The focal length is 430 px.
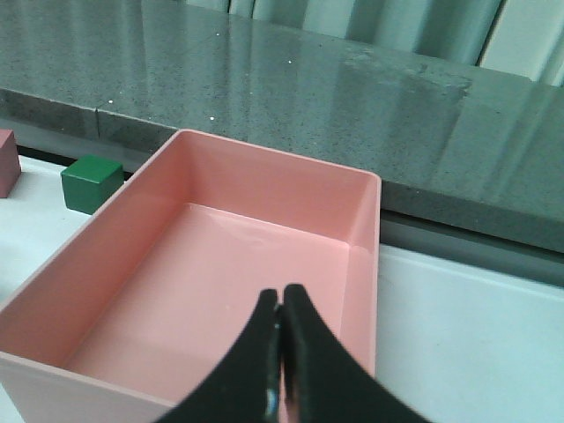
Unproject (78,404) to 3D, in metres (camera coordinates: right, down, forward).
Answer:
(-0.121, 0.123, 0.266)

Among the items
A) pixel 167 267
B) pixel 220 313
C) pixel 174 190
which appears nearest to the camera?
pixel 220 313

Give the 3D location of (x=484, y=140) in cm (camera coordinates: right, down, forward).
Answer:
(30.8, -9.1, 65.7)

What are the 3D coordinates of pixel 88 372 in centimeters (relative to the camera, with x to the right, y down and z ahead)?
(-15.2, 13.7, 35.0)

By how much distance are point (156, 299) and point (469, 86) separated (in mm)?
757

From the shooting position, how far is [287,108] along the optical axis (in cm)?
63.5

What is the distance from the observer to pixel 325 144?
559 millimetres

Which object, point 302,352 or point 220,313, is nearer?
point 302,352

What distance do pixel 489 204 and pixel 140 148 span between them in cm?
42.3

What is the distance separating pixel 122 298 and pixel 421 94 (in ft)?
2.06

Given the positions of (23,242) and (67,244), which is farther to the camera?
(23,242)

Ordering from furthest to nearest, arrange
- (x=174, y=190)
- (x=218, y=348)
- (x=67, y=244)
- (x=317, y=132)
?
(x=317, y=132), (x=174, y=190), (x=218, y=348), (x=67, y=244)

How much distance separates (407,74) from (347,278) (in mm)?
563

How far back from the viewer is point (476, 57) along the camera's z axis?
1044 millimetres

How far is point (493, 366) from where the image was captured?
0.43 m

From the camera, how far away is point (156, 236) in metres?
0.49

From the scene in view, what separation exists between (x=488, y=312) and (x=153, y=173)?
398 millimetres

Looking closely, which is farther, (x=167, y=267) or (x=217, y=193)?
(x=217, y=193)

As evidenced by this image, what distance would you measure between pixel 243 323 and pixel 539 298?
0.36 meters

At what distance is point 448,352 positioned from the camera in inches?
17.12

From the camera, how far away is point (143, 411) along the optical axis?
0.822ft

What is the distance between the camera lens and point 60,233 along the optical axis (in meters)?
0.49

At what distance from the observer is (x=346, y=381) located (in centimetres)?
7.1
